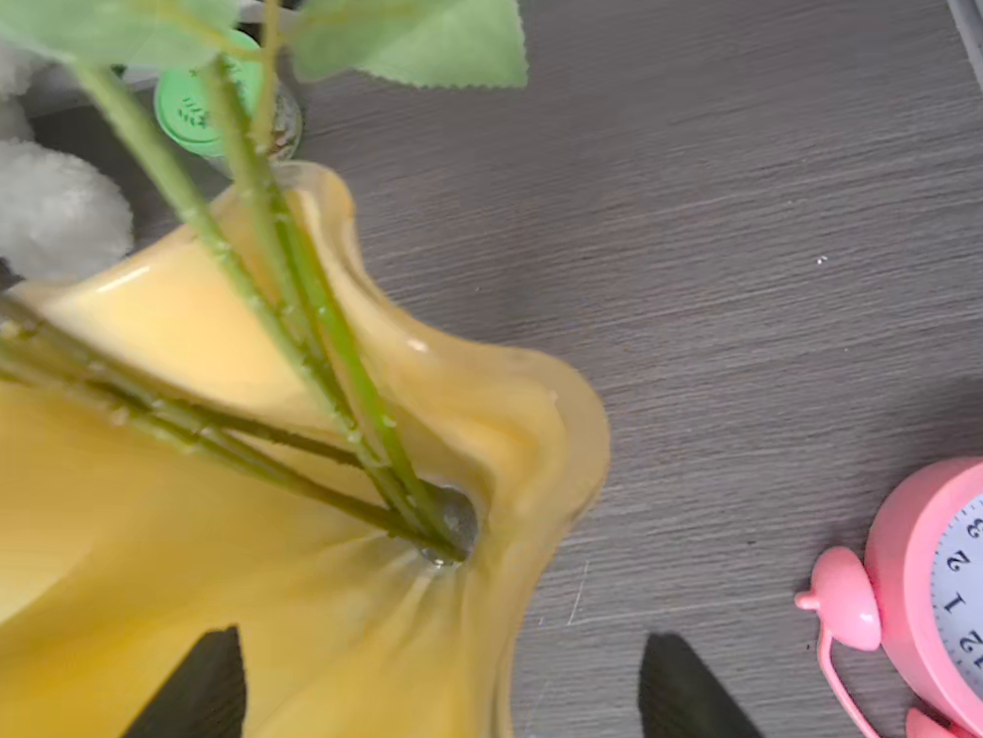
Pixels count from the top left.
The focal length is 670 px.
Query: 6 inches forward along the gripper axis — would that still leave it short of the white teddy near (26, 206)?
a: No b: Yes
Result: b
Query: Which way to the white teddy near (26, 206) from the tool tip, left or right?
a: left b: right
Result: a
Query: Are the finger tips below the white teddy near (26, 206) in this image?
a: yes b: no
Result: a
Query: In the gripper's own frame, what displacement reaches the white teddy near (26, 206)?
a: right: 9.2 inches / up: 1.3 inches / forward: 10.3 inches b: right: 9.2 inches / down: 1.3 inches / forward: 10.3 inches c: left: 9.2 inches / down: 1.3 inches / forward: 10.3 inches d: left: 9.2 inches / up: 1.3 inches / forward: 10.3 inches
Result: c
